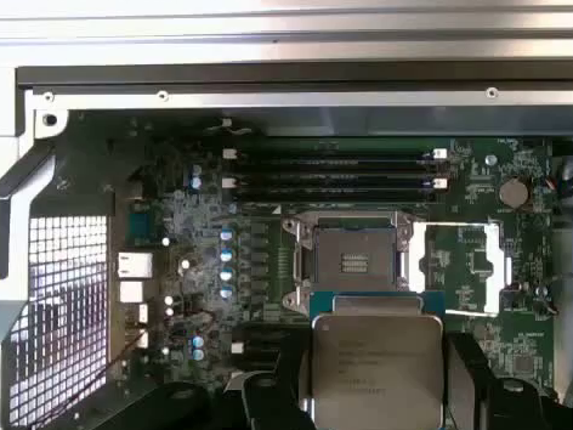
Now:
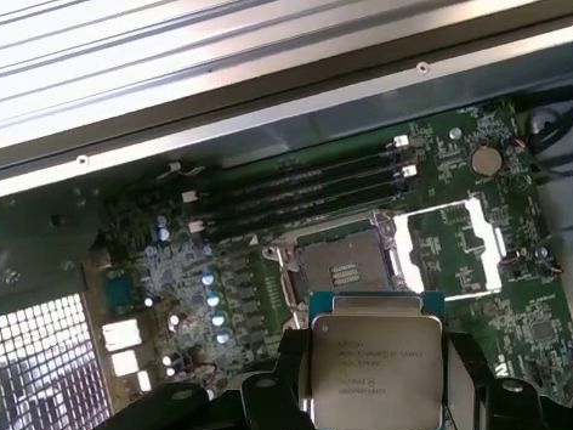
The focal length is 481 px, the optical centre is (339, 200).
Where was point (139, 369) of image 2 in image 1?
[141, 301]
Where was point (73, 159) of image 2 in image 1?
[153, 93]
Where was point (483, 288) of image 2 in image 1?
[480, 310]
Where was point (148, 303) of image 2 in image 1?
[165, 242]
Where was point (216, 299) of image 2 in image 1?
[229, 255]
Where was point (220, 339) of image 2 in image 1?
[222, 293]
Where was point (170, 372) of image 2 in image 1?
[169, 312]
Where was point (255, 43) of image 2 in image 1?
[325, 26]
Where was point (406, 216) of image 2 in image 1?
[425, 225]
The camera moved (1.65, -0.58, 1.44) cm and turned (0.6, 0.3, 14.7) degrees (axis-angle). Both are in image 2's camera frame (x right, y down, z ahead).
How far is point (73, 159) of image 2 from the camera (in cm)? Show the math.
In image 1: (153, 93)
Lens distortion: small
Without the rotation = (153, 93) rotated by (-0.6, -0.3, -14.7) degrees = (130, 149)
Parallax in x = 130 - 73 = 57 px
Pixels from centre = 130 - 339 = -209 px
Depth = (focal length * move right - pixels from centre * move ahead) / parallax = (481 * 1.65 - (-209) * 1.44) / 57 = (793.65 - (-300.96)) / 57 = 1094.61 / 57 = 19.2 cm
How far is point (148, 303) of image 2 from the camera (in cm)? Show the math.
In image 1: (165, 242)
Lens distortion: small
Without the rotation = (165, 242) rotated by (-0.6, -0.3, -14.7) degrees = (179, 290)
Parallax in x = 179 - 148 = 31 px
Pixels from centre = 179 - 339 = -160 px
Depth = (focal length * move right - pixels from centre * move ahead) / parallax = (481 * 1.65 - (-160) * 1.44) / 31 = (793.65 - (-230.4)) / 31 = 1024.05 / 31 = 33.0 cm
